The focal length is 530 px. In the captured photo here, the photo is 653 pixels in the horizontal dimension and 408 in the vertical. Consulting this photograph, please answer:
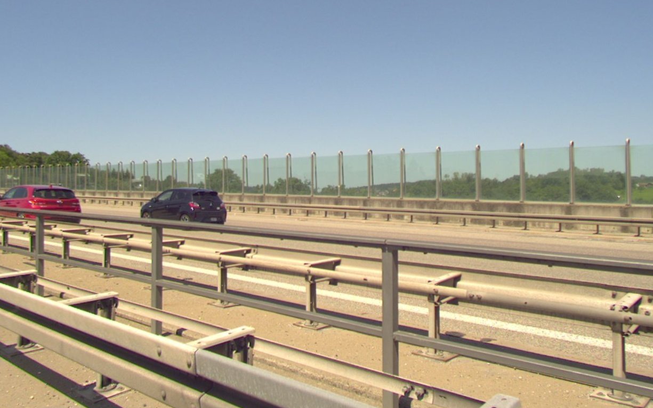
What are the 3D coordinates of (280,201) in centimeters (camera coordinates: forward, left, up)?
(3217, 278, 17)

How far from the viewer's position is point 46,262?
9.33m

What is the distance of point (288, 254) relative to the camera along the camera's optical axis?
1242 centimetres

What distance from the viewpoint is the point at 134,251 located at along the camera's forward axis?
786cm

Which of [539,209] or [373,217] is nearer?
[539,209]

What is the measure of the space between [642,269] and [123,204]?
1295 centimetres

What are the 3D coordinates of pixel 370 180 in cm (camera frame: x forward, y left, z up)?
(2823, -229, 122)

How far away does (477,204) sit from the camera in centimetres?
2428

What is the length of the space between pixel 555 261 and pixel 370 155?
53.0ft

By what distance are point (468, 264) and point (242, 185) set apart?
80.2 ft

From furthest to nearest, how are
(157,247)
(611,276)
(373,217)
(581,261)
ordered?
(373,217) → (581,261) → (611,276) → (157,247)

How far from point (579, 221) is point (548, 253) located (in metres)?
7.22

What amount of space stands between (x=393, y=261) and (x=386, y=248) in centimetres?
314

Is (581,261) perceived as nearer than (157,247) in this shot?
No

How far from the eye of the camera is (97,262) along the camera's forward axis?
950cm

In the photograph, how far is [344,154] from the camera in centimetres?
2948

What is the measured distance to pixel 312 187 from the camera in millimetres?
30813

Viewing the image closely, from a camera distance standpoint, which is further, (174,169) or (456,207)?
(174,169)

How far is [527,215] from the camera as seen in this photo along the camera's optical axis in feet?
71.2

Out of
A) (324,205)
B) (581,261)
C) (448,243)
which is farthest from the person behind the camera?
(324,205)

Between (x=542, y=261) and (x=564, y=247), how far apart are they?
4.41 m

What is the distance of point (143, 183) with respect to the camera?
1650 inches

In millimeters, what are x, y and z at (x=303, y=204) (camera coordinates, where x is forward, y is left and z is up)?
(30940, 1363, 2)
